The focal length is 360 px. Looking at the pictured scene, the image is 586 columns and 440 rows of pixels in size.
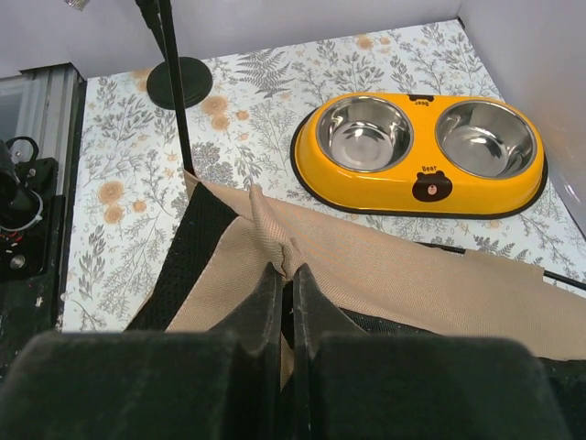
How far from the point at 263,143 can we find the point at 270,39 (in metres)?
0.24

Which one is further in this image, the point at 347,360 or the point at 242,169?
the point at 242,169

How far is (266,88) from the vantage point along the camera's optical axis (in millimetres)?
623

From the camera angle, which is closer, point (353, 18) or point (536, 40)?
point (536, 40)

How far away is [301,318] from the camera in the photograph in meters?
0.09

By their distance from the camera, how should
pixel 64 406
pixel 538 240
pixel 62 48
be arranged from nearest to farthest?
pixel 64 406 → pixel 538 240 → pixel 62 48

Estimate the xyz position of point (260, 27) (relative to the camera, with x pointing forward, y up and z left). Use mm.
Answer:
(652, 359, 60)

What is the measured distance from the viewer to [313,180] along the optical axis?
1.712 feet

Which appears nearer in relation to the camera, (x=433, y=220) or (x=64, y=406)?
(x=64, y=406)

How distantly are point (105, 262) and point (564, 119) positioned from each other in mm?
671

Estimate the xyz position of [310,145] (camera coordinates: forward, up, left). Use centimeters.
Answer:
(51.9, 11.3, -2.5)

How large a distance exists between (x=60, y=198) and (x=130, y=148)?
0.13m

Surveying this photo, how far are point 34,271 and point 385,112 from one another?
0.55m

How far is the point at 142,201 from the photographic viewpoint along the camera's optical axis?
536 mm

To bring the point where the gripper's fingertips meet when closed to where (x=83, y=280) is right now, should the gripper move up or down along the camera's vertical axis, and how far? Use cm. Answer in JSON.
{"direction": "down", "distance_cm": 5.8}

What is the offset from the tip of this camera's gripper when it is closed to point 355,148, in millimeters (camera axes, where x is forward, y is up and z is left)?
(401, 134, -97)

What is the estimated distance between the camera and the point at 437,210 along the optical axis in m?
0.50

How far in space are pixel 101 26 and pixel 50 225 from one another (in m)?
0.35

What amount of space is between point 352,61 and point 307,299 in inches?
24.88

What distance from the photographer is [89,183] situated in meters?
0.55

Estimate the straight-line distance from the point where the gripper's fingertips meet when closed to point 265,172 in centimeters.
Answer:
41.2

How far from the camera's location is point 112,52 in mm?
651

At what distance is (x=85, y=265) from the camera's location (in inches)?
19.48

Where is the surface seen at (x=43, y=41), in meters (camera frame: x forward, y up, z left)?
(0.614, 0.314, 0.431)

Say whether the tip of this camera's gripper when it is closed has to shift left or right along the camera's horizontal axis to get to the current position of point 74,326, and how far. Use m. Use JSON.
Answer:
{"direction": "left", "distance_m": 0.280}

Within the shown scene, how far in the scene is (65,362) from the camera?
0.03 m

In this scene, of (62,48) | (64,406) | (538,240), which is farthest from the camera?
(62,48)
